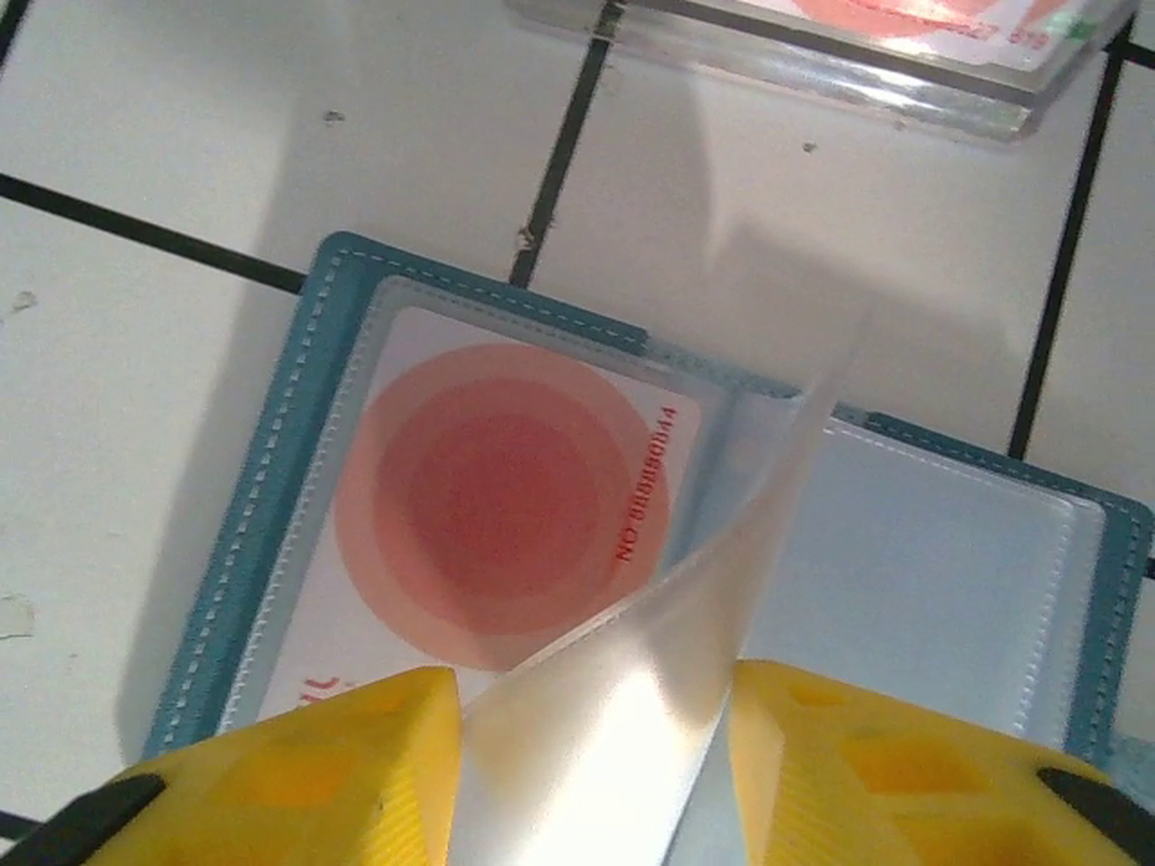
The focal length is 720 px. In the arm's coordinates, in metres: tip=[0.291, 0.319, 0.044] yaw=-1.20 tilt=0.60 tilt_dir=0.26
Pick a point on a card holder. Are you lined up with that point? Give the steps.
Card holder: pixel (271, 542)
Where the gripper would land if it went straight down: (582, 674)
Offset right in the image: about -0.051 m
Offset up in the image: about 0.022 m
Image right, in the arm's axes = (cos(yaw), sin(yaw)) = (cos(-1.20), sin(-1.20)) = (0.362, -0.932)
Image up, in the arm's axes = (-sin(yaw), cos(yaw)) = (0.932, 0.362)
Move = offset right * image right + offset up * image up = -0.051 * (0.362, -0.932) + 0.022 * (0.932, 0.362) = (0.002, 0.055) m
Target = tip + move = (0.291, 0.319) + (0.002, 0.055) = (0.293, 0.374) m
Length of the move = sqrt(0.002^2 + 0.055^2) = 0.055 m
Lined up (within 0.02 m)? 0.055 >= 0.02, so no
